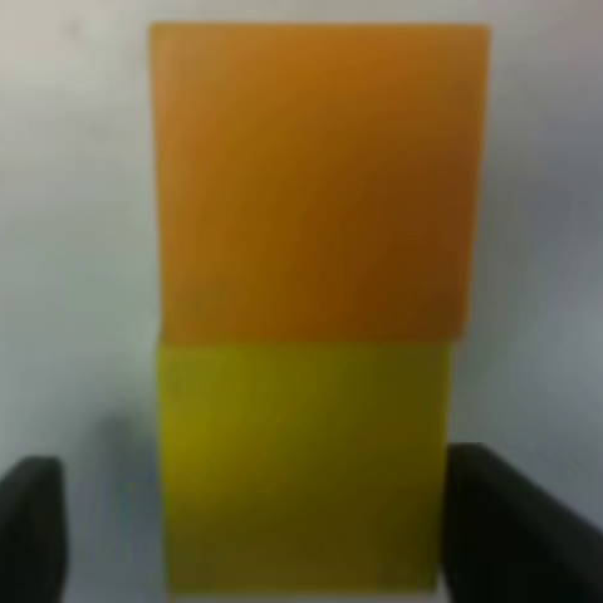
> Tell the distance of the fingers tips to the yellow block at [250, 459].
approximately 1.2 centimetres
